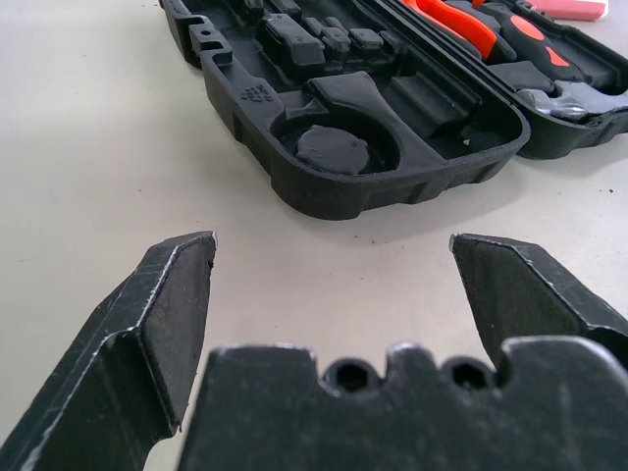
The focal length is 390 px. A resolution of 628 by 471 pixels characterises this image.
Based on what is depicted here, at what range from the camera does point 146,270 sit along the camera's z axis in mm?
70

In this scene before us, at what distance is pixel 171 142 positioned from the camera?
187mm

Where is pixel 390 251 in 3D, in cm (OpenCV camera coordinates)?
(3.4, 0.7, 16.5)

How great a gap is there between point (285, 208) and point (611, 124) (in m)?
0.209

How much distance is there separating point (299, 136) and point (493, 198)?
0.106 metres

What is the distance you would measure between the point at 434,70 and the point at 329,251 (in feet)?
0.468

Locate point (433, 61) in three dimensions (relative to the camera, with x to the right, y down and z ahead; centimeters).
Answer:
(7.5, -10.5, 23.3)

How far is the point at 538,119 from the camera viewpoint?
0.204 m

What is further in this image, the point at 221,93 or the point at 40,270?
the point at 221,93

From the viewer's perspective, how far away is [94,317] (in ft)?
0.199

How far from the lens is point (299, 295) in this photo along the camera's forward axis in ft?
0.467

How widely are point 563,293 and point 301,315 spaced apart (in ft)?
0.288

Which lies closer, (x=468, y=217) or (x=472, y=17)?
(x=468, y=217)

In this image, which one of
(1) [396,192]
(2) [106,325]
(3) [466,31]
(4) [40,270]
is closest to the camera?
(2) [106,325]

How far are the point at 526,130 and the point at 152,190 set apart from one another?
7.05 inches

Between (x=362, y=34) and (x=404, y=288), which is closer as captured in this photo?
(x=404, y=288)

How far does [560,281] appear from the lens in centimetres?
6.7

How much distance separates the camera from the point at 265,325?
0.132 m

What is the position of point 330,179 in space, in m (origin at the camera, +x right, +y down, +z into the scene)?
(0.007, -0.020, 0.141)

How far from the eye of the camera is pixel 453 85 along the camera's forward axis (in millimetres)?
221

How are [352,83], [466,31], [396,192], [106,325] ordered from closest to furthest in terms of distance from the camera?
[106,325] → [396,192] → [352,83] → [466,31]

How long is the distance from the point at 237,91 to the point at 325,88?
4.4 cm

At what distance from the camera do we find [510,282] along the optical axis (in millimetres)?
77
